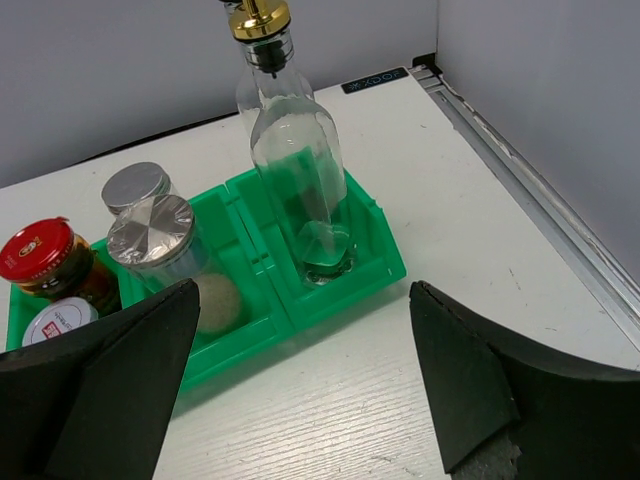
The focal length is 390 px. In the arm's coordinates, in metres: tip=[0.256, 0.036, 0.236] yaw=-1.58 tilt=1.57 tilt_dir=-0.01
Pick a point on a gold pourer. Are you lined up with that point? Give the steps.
Gold pourer: at (258, 19)
Spot straight below the gripper: (367, 435)
Offset right in the image ≈ -0.019 m
Offset up in the image ≈ 0.146 m
Image right, in the arm's axes = (cos(yaw), sin(yaw)) = (cos(-1.58), sin(-1.58)) = (-0.009, -1.000)
Image up, in the arm's axes = (-sin(yaw), cos(yaw)) = (1.000, -0.009)
Move = offset right · image right + offset up · image up = -0.019 · (-0.009, -1.000) + 0.146 · (1.000, -0.009) = (0.146, 0.018) m
Goal = tip + move = (0.256, 0.036) + (0.146, 0.018) = (0.402, 0.054) m
Distance to move = √(0.146² + 0.018²) = 0.147 m
Lined up (within 0.02 m)? 0.147 ≥ 0.02, so no
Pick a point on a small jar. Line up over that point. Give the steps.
Small jar: at (47, 260)
Spot straight below the gripper: (367, 435)
Offset right in the image ≈ -0.246 m
Offset up in the image ≈ 0.114 m
Image right, in the arm's axes = (cos(yaw), sin(yaw)) = (cos(-1.58), sin(-1.58)) = (-0.009, -1.000)
Image up, in the arm's axes = (-sin(yaw), cos(yaw)) = (1.000, -0.009)
Move = offset right · image right + offset up · image up = -0.246 · (-0.009, -1.000) + 0.114 · (1.000, -0.009) = (0.116, 0.245) m
Goal = tip + move = (0.256, 0.036) + (0.116, 0.245) = (0.372, 0.281) m
Distance to move = √(0.116² + 0.245²) = 0.271 m
Lined up before moving (within 0.02 m)? 0.271 ≥ 0.02, so no
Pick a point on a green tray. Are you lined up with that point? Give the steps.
Green tray: at (378, 267)
Spot straight below the gripper: (367, 435)
Offset right in the image ≈ 0.024 m
Offset up in the image ≈ 0.137 m
Image right, in the arm's axes = (cos(yaw), sin(yaw)) = (cos(-1.58), sin(-1.58)) = (-0.009, -1.000)
Image up, in the arm's axes = (-sin(yaw), cos(yaw)) = (1.000, -0.009)
Move = offset right · image right + offset up · image up = 0.024 · (-0.009, -1.000) + 0.137 · (1.000, -0.009) = (0.137, -0.025) m
Goal = tip + move = (0.256, 0.036) + (0.137, -0.025) = (0.393, 0.011) m
Distance to move = √(0.137² + (-0.025)²) = 0.139 m
Lined up (within 0.02 m)? 0.139 ≥ 0.02, so no
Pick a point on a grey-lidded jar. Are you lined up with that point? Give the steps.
Grey-lidded jar: at (141, 180)
Spot straight below the gripper: (367, 435)
Offset right in the image ≈ -0.169 m
Offset up in the image ≈ 0.177 m
Image right, in the arm's axes = (cos(yaw), sin(yaw)) = (cos(-1.58), sin(-1.58)) = (-0.009, -1.000)
Image up, in the arm's axes = (-sin(yaw), cos(yaw)) = (1.000, -0.009)
Move = offset right · image right + offset up · image up = -0.169 · (-0.009, -1.000) + 0.177 · (1.000, -0.009) = (0.179, 0.167) m
Goal = tip + move = (0.256, 0.036) + (0.179, 0.167) = (0.435, 0.203) m
Distance to move = √(0.179² + 0.167²) = 0.245 m
Lined up (within 0.02 m)? 0.245 ≥ 0.02, so no
